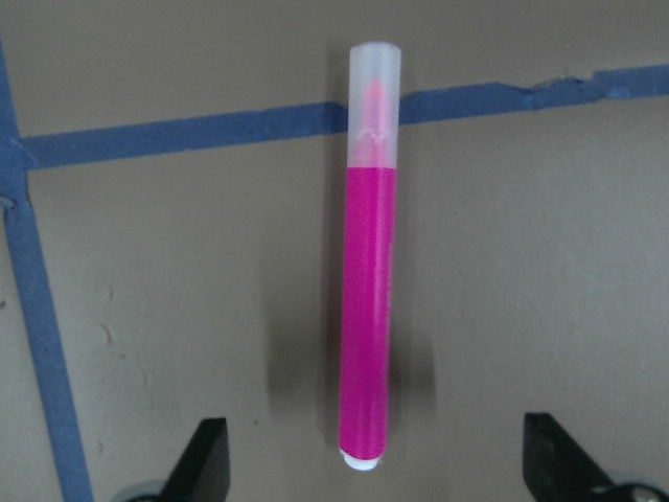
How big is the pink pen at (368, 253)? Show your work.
Physical span ≈ 13.2 cm
Opposite edges: (361, 470), (375, 43)
Span in pixels = √((375 - 361)² + (470 - 43)²) = 427 px
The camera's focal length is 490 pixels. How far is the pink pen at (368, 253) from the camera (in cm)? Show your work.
Distance = focal length · physical span / span in pixels = 490 · 13.2 / 427 = 15.1 cm
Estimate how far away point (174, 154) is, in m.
0.15
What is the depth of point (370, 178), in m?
0.14
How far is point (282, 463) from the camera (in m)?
0.17
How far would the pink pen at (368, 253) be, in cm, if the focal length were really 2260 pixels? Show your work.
Distance = focal length · physical span / span in pixels = 2260 · 13.2 / 427 = 69.9 cm
